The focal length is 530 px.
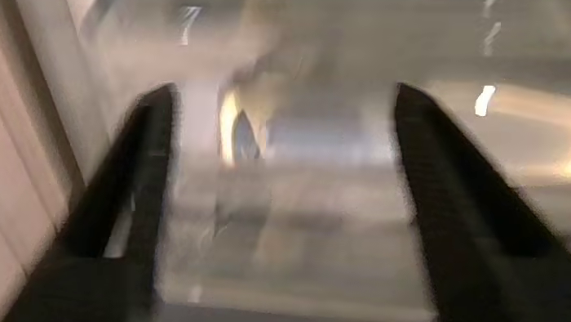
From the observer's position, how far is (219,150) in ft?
1.06

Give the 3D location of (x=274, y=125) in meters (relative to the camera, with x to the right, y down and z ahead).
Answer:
(-0.007, -0.022, 0.313)

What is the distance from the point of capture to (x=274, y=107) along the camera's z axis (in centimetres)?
30.6

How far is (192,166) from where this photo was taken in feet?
1.09

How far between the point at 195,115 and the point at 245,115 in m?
0.03

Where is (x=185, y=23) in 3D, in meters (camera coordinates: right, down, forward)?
(-0.052, -0.071, 0.265)

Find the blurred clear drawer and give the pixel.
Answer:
[338, 212]

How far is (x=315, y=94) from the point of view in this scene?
305 millimetres

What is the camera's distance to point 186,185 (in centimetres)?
34.0

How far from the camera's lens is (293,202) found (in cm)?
33.1

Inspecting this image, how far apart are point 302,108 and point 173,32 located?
8.7 centimetres

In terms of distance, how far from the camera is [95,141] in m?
0.31

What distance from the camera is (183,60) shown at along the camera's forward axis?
28.1 cm

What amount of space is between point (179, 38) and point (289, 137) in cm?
9.0
